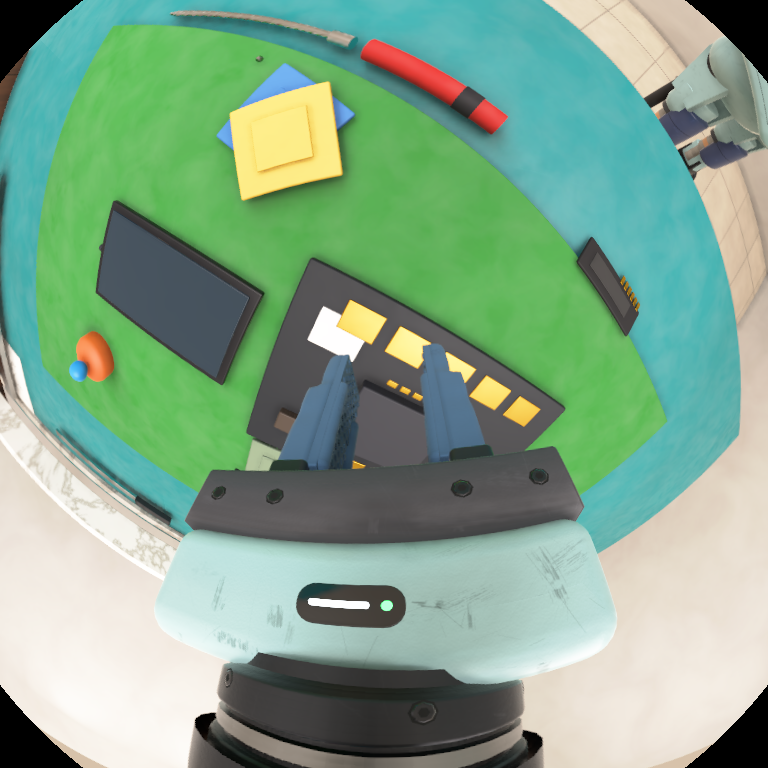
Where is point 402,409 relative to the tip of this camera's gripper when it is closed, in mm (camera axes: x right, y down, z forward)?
(14, 30, 119)

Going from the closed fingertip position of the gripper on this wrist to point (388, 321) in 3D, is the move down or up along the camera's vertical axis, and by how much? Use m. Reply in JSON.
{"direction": "up", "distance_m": 0.046}

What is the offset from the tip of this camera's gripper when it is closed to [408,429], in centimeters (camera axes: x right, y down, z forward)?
(2.1, 5.1, 13.2)

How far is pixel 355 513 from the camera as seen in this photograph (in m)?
0.057

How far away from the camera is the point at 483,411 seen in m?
0.288

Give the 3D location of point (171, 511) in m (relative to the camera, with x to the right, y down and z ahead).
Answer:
(-0.485, 0.291, 0.504)

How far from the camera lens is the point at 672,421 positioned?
12.18 inches

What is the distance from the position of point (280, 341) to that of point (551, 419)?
294 millimetres

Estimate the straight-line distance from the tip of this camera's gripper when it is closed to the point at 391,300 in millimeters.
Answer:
100

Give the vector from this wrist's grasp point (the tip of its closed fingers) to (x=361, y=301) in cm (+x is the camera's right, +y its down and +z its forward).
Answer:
(-2.1, -6.1, 7.9)

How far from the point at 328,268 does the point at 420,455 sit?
20.6 centimetres

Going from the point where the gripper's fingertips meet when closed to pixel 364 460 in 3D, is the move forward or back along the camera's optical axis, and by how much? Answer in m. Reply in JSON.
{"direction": "forward", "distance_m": 0.179}

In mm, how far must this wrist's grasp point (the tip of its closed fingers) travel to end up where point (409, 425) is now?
139

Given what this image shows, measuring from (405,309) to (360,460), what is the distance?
0.185 m

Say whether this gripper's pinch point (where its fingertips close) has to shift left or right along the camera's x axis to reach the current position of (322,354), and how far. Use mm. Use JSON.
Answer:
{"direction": "left", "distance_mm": 58}

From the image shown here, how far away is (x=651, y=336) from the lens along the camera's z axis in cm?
24.2

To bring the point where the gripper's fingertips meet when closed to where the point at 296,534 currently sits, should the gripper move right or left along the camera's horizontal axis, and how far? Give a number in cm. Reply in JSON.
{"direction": "left", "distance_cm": 2.1}

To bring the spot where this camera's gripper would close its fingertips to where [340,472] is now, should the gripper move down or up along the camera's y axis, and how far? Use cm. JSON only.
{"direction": "down", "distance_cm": 2.7}

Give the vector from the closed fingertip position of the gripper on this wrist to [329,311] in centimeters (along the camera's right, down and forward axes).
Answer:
(-4.8, -5.4, 8.3)

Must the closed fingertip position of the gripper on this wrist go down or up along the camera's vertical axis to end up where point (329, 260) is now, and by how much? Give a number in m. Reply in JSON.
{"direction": "up", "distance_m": 0.095}
